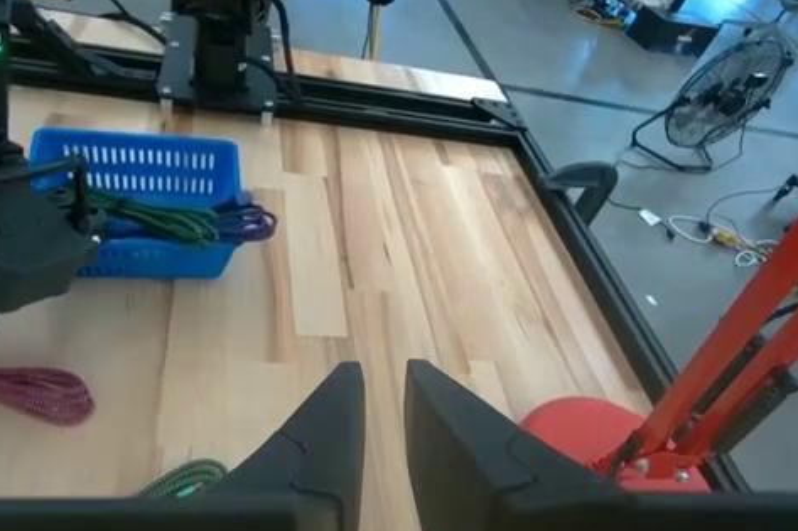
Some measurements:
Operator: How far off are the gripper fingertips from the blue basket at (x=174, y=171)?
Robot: 40.9 cm.
